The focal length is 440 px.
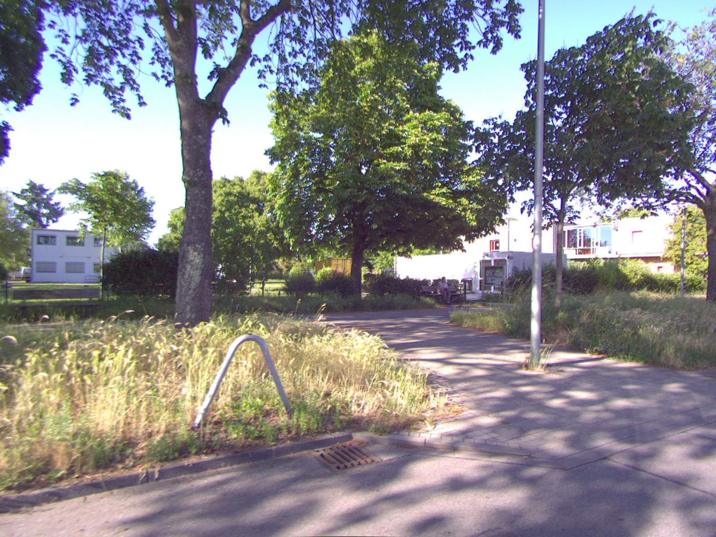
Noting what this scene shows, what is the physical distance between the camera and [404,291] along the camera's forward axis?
1945 cm

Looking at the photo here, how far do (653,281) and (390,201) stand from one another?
23.1 metres

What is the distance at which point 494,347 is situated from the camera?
8333 millimetres

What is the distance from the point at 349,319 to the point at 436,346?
4335mm

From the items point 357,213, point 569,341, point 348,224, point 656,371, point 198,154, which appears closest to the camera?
point 198,154

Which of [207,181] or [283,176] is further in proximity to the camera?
[283,176]

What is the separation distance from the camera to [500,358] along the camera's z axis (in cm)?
741

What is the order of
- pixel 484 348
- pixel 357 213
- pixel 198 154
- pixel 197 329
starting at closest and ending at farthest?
1. pixel 197 329
2. pixel 198 154
3. pixel 484 348
4. pixel 357 213

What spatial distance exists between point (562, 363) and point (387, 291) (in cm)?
1205

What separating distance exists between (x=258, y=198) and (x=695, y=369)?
89.8 ft

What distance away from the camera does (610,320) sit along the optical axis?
883cm

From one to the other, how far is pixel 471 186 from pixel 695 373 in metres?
12.5

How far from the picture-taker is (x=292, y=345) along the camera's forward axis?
6.90 m

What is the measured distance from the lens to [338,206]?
17.3 m

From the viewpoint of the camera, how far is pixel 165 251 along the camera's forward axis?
573 inches

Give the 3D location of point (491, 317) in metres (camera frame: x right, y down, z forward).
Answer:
(3.36, 1.20, 11.18)

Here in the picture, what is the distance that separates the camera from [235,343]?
243 inches

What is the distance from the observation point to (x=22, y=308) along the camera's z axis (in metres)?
11.3

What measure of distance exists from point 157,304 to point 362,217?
35.3 feet

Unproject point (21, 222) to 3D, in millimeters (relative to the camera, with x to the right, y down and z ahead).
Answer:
(-54199, -7185, 69895)

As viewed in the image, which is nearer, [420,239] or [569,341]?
[569,341]

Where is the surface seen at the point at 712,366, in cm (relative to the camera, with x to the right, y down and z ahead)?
(609, 162, 769)
